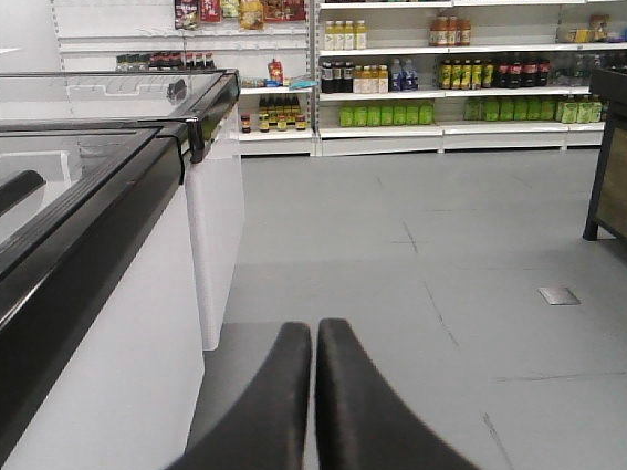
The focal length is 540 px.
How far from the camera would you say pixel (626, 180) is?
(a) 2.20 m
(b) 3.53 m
(a)
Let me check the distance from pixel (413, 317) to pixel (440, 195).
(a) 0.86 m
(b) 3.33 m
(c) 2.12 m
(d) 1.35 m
(d)
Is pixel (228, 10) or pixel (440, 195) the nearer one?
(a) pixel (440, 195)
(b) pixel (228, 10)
(a)
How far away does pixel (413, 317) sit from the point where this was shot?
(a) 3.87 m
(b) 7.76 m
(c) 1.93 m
(c)
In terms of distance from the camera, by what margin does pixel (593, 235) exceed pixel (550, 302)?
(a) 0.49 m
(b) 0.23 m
(a)
